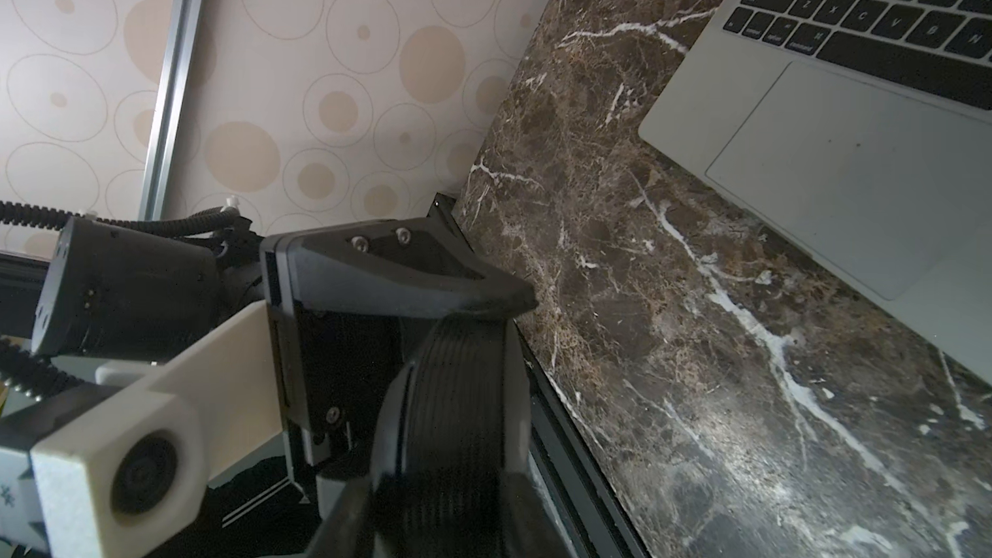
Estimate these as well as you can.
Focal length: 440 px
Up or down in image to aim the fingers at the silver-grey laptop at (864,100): Up
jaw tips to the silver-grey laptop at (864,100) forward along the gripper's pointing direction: 7.9 inches
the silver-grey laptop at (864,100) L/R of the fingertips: Right
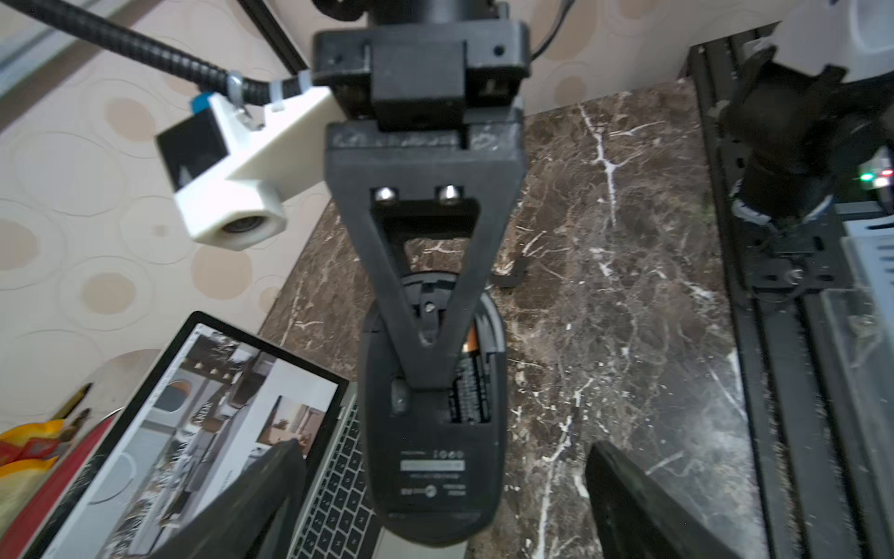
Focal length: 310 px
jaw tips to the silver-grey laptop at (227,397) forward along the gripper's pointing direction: 7.2 inches
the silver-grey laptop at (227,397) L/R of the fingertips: Left
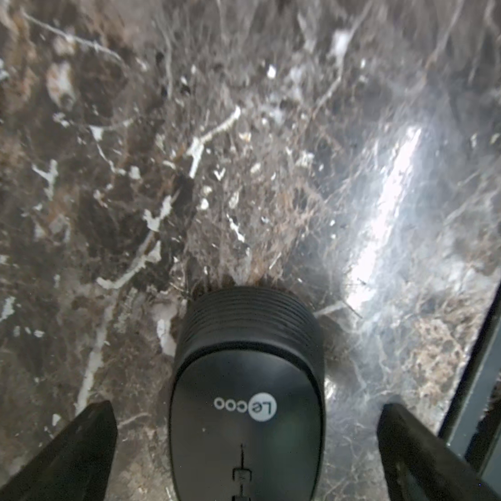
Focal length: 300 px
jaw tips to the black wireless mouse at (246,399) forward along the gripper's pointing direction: 0.3 inches
